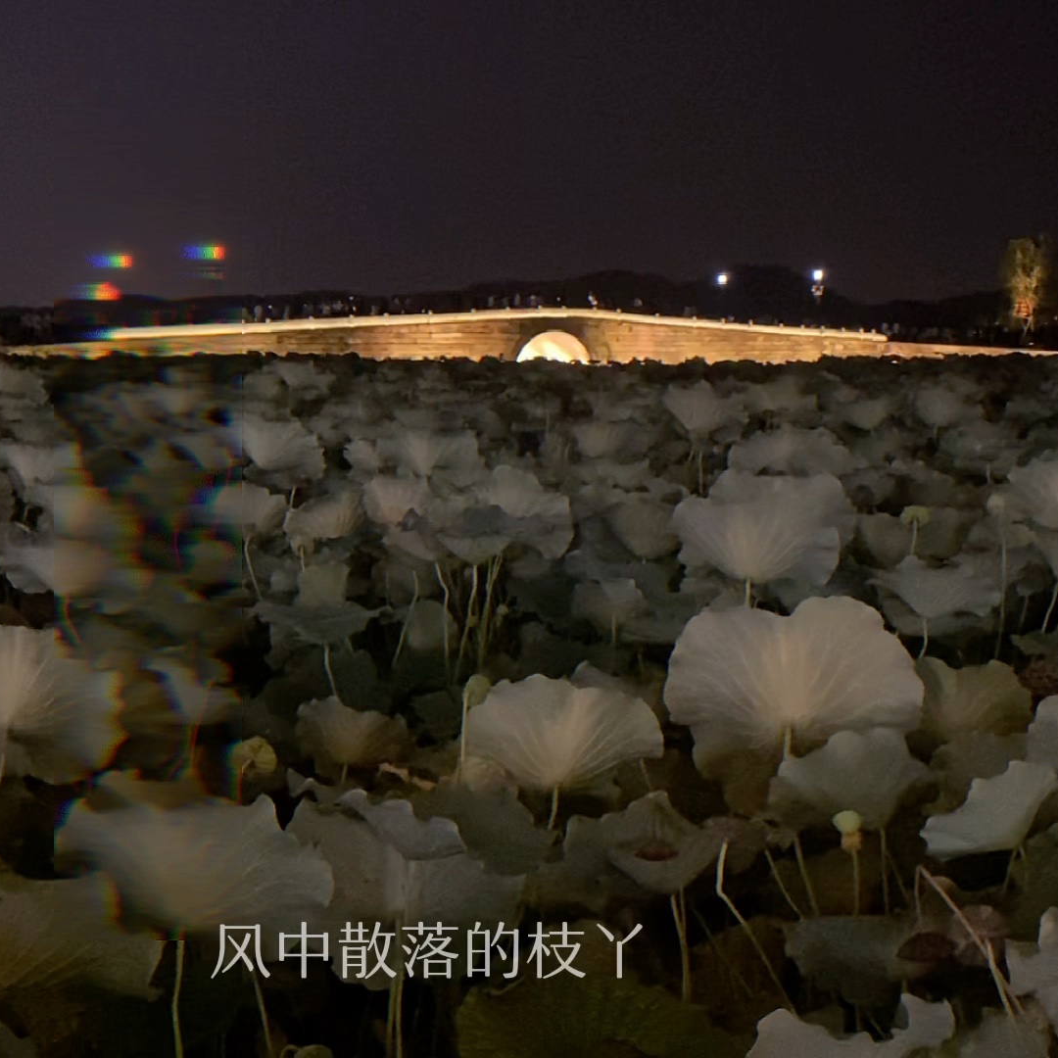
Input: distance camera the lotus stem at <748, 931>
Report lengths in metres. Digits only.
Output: 2.27
